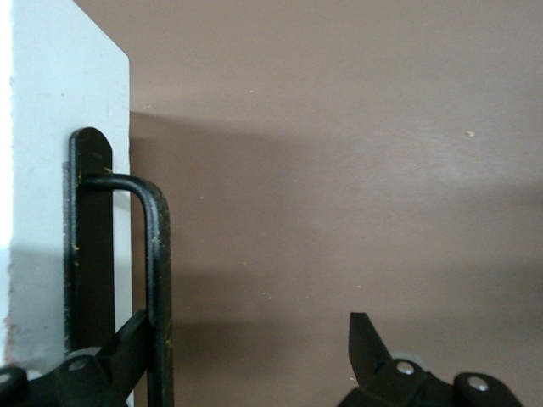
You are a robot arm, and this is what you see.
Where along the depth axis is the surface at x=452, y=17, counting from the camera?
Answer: approx. 29.6 cm
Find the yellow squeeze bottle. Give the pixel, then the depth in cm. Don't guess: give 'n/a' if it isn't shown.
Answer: n/a
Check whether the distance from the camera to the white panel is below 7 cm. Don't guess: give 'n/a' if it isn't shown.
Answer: no
